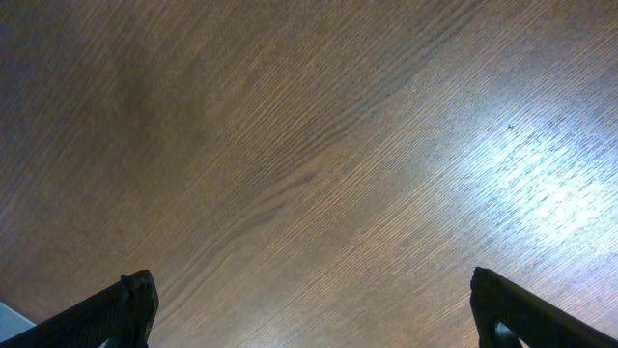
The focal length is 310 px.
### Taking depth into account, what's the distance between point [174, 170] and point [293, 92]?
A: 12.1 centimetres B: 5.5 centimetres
A

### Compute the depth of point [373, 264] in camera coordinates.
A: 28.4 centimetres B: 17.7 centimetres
A

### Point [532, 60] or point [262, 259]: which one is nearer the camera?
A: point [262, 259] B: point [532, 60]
B

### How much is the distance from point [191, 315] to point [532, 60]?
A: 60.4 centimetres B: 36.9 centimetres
B

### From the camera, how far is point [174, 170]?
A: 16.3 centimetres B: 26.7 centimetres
B

